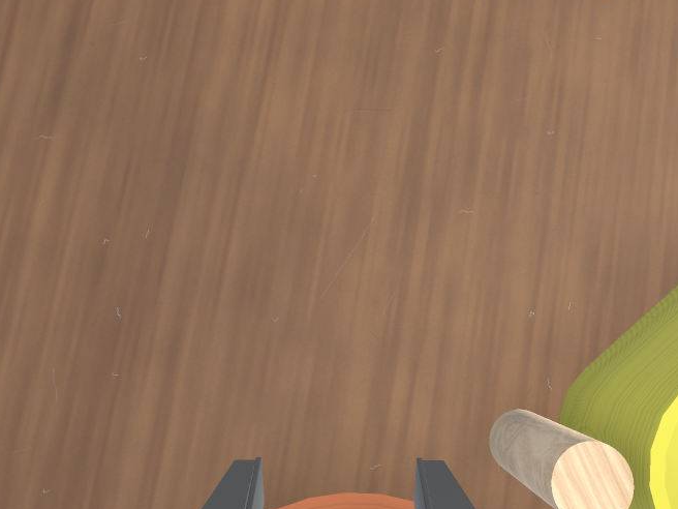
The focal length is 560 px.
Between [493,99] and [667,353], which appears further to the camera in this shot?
[493,99]

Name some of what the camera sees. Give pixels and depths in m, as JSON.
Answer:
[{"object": "cylinder", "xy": [563, 468], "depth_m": 0.161}]

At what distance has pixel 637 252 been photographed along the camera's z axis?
8.99 inches

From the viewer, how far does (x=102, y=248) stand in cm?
21.9

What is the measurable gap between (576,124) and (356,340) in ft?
0.42

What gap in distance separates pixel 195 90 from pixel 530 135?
140 mm

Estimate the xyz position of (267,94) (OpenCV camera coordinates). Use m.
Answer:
(-0.029, -0.065, 0.229)

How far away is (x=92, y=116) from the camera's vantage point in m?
0.23

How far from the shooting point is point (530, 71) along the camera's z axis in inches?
9.27

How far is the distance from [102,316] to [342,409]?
0.10 m

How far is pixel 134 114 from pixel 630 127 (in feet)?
0.68

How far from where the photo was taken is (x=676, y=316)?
20.5cm

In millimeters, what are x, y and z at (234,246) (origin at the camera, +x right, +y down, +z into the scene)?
(-42, -3, 221)

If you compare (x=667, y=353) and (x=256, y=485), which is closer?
(x=256, y=485)

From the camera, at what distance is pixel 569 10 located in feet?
0.79

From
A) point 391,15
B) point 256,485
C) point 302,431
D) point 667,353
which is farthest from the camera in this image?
point 391,15

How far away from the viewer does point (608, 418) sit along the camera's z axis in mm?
186

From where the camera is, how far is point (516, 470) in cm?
18.9
